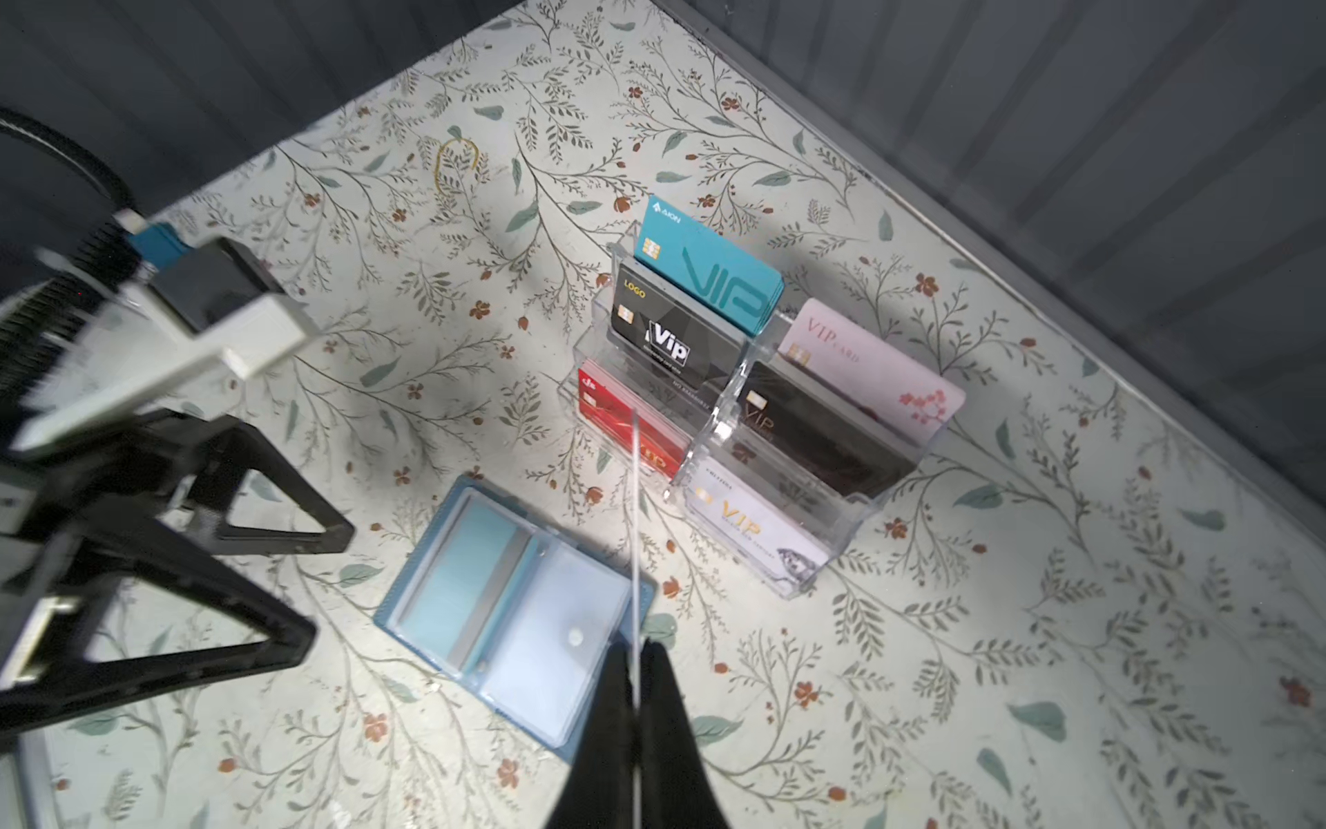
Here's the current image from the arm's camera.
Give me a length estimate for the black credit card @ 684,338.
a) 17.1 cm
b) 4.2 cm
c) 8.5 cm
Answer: c) 8.5 cm
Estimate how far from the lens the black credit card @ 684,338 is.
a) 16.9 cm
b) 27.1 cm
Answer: b) 27.1 cm
